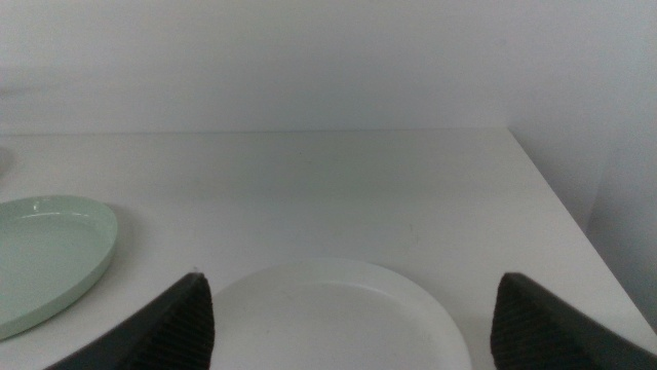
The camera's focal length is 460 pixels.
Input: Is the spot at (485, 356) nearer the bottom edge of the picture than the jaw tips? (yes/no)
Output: yes
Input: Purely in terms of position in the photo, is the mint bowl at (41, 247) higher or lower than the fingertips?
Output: higher
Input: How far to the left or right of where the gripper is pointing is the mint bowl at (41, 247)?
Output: left by 26.3 centimetres
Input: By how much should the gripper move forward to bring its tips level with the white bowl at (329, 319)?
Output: 17.4 centimetres
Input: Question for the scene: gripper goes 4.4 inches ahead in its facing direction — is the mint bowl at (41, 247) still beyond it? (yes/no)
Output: yes
